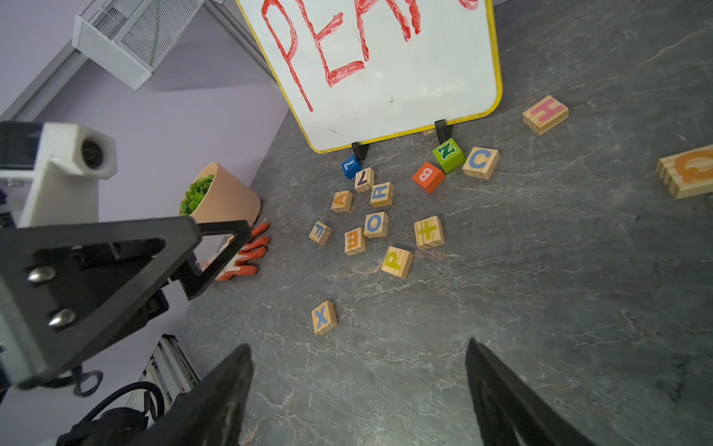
tool-frame move to the block at pixel 548,112 (cm): 19.9 right, 6.3 up and 22.1 forward
gripper advance to level with the yellow-rimmed whiteboard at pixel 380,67 (cm): 32.7
alignment offset from the tool axis to the yellow-rimmed whiteboard (cm): 2.8 right and 10.7 up
the solid blue cube L/R of the fingertips: left
fingertip approach offset of the solid blue cube (cm): 35.4
